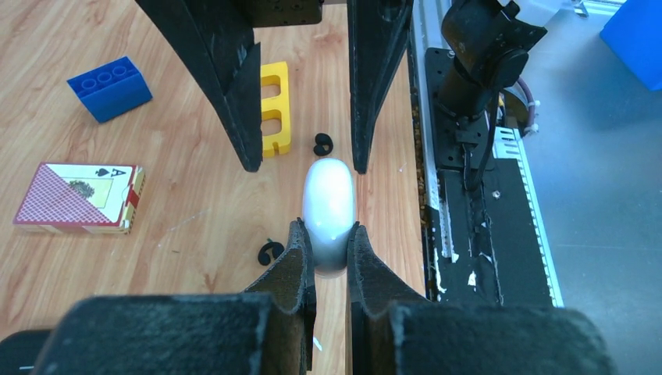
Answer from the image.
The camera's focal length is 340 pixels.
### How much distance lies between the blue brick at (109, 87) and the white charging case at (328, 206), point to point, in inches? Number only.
13.1

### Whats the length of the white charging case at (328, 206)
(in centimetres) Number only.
5.1

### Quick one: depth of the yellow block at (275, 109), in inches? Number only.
15.3

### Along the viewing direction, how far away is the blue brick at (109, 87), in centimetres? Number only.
34.7

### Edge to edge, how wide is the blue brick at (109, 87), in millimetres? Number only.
64

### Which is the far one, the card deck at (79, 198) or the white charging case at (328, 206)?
card deck

